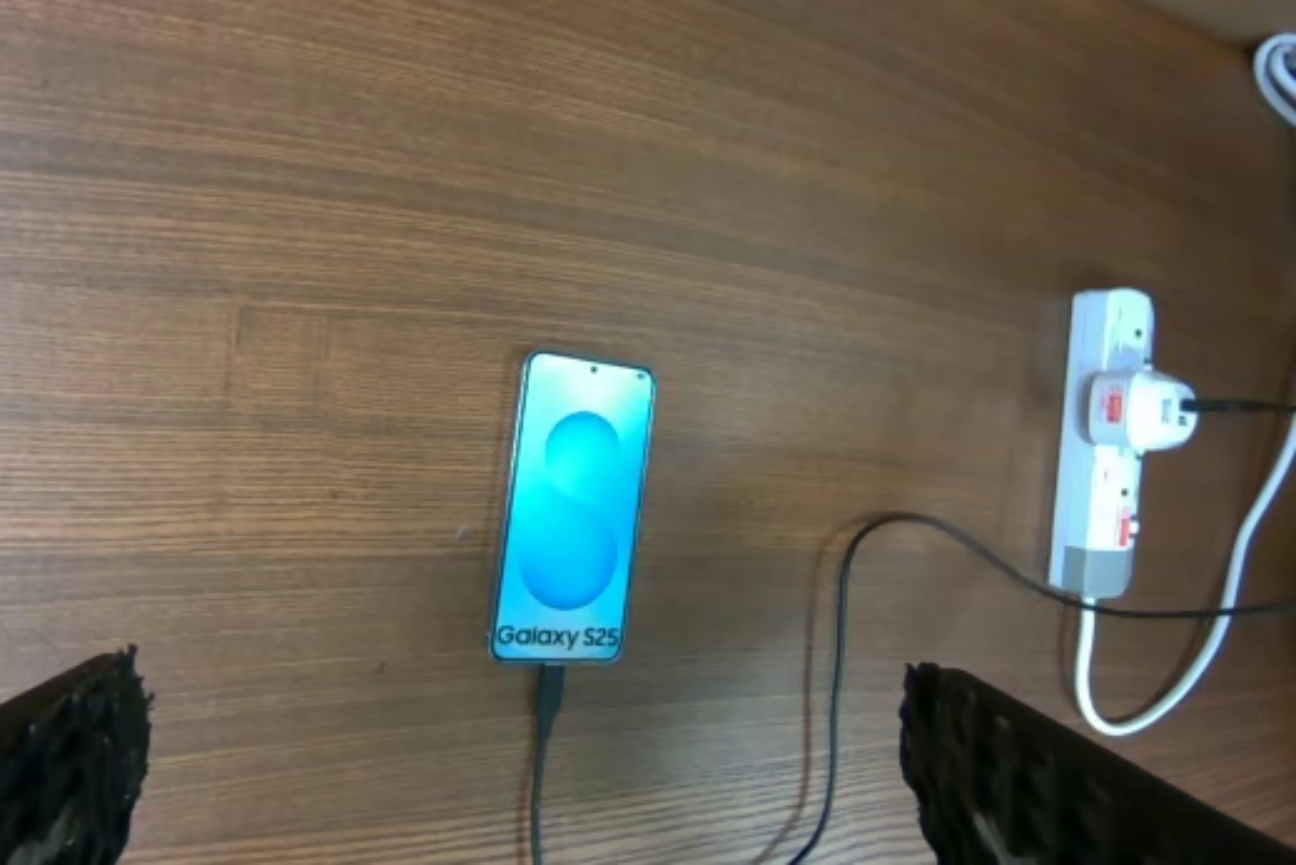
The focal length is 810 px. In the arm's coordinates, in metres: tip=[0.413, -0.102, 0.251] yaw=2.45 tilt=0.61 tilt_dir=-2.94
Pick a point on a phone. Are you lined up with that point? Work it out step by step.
Phone: pixel (584, 407)
Where the gripper would land if lowered vertically: (283, 498)
Gap right in the image ~ 0.138 m
Gap up in the image ~ 0.040 m
Image right, in the arm's axes = (cos(yaw), sin(yaw)) = (cos(2.45), sin(2.45)) = (-0.770, 0.638)
Image up, in the arm's axes = (-sin(yaw), cos(yaw)) = (-0.638, -0.770)
Move = gap right * image right + gap up * image up = 0.138 * (-0.770, 0.638) + 0.040 * (-0.638, -0.770) = (-0.132, 0.057) m
New position = tip + move = (0.413, -0.102) + (-0.132, 0.057) = (0.281, -0.045) m
Distance to move = sqrt((-0.132)**2 + 0.057**2) = 0.144 m
Lined up (within 0.02 m)? 0.144 >= 0.02, so no
